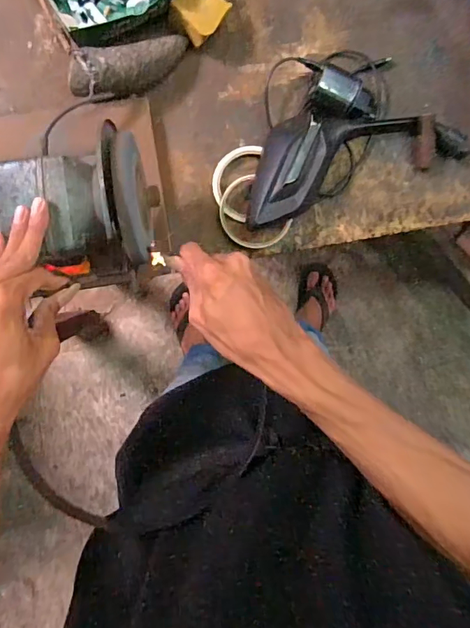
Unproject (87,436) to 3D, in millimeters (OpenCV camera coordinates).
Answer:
(-438, 342, 1394)

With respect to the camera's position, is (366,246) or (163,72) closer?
(163,72)

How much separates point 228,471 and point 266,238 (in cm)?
25.7

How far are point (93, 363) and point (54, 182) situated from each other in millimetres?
1060

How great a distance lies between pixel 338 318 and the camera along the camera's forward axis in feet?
4.512

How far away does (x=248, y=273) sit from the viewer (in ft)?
1.206

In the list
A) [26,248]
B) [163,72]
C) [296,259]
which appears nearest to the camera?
[26,248]

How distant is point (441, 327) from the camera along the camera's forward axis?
4.525ft

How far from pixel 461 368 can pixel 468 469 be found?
115.1cm

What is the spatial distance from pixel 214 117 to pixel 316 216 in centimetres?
17.2

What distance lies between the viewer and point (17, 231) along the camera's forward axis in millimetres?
360

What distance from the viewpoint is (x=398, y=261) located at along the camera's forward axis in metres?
1.331

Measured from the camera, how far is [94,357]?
4.448 ft

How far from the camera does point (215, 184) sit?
524 mm

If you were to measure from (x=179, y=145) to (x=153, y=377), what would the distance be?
94.4 cm

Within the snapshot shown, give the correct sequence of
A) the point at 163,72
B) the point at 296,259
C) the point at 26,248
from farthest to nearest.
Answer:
the point at 296,259 > the point at 163,72 > the point at 26,248

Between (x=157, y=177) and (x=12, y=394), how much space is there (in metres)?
0.297

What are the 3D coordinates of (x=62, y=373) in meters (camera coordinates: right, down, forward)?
(-0.512, 0.161, 1.361)

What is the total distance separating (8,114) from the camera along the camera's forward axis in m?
0.512

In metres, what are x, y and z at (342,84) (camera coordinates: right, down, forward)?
(0.125, -0.269, 0.498)

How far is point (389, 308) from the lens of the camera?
136.7 cm

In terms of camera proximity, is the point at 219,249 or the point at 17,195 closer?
the point at 17,195

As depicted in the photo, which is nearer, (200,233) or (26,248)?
(26,248)
